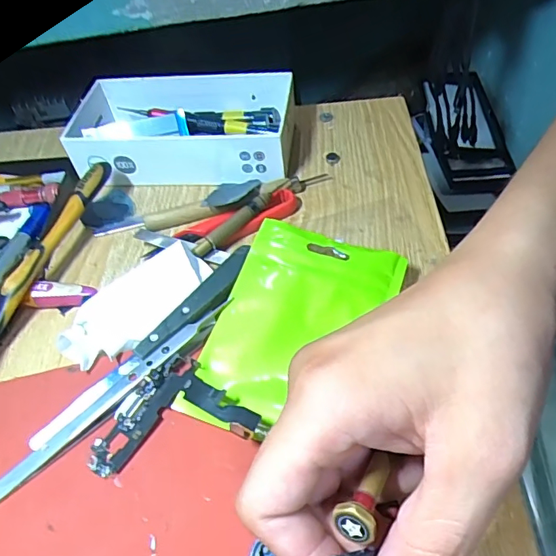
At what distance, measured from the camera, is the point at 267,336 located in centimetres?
25.5

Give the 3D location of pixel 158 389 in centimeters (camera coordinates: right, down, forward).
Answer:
(-5.7, 5.4, 23.8)

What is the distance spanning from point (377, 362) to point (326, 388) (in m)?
0.018

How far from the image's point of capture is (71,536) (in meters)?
0.205

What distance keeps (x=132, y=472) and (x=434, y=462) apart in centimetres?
13.5

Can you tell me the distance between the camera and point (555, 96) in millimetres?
615

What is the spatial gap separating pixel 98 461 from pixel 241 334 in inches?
3.49

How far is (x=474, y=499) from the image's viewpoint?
0.480 ft

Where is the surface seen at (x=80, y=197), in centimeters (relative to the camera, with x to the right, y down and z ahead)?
(-12.6, -5.1, 31.5)

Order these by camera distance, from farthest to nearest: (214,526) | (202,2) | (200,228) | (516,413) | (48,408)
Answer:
(202,2) → (200,228) → (48,408) → (214,526) → (516,413)

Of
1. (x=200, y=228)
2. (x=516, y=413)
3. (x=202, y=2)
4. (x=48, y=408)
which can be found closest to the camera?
(x=516, y=413)

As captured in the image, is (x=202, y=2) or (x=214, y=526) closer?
(x=214, y=526)

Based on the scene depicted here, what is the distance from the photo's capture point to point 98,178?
32.2cm

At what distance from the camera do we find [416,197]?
324mm

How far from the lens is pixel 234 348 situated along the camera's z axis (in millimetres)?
251

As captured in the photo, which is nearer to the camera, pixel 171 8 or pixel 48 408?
pixel 48 408

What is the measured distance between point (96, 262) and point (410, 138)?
0.237 meters

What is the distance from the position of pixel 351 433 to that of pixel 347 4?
48.2cm

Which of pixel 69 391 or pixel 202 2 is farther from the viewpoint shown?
pixel 202 2

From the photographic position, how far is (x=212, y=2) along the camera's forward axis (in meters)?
0.488

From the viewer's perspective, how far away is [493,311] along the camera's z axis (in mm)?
159

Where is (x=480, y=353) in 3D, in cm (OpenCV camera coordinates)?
(6.3, 2.3, 15.4)

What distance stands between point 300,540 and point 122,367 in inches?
5.00
